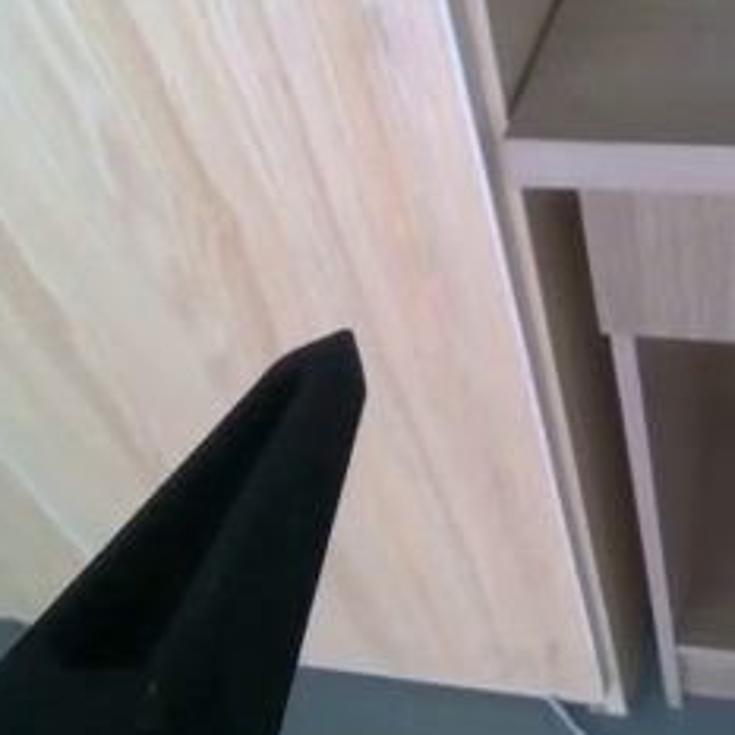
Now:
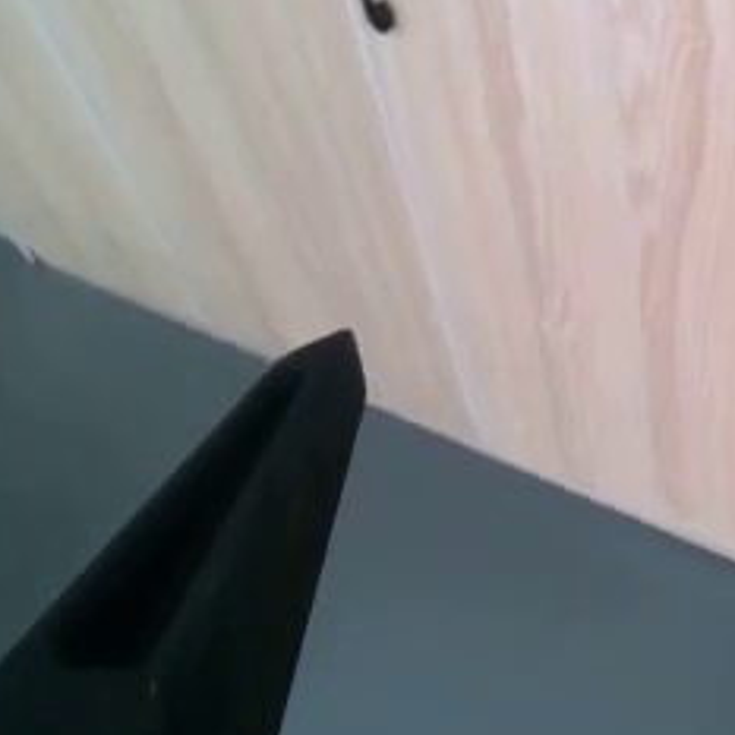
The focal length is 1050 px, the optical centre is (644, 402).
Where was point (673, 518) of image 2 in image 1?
[396, 670]
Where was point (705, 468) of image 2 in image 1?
[406, 618]
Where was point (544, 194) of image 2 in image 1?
[123, 394]
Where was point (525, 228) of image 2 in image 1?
[118, 431]
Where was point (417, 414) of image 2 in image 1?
hidden
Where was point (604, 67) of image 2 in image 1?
[131, 260]
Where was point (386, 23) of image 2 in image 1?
out of view
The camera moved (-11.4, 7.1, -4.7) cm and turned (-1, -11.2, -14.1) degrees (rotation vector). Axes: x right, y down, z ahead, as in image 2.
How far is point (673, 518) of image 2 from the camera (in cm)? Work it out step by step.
In image 1: (396, 670)
Lens distortion: small
Without the rotation = (396, 670) rotated by (1, 11.2, 14.1) degrees = (551, 601)
Parallax in x = 551 − 673 = -122 px
Pixels from centre = 551 − 644 = -93 px
Depth = (focal length × move right − pixels from centre × move ahead) / parallax = (1050 × (-11.4) − (-93) × (-4.7)) / (-122) = (-11970 − 437.1) / (-122) = -12407.1 / (-122) = 101.7 cm
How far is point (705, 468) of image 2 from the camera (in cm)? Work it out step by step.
In image 1: (406, 618)
Lens distortion: small
Without the rotation = (406, 618) rotated by (1, 11.2, 14.1) degrees = (572, 556)
Parallax in x = 572 − 705 = -133 px
Pixels from centre = 572 − 644 = -72 px
Depth = (focal length × move right − pixels from centre × move ahead) / parallax = (1050 × (-11.4) − (-72) × (-4.7)) / (-133) = (-11970 − 338.4) / (-133) = -12308.4 / (-133) = 92.5 cm
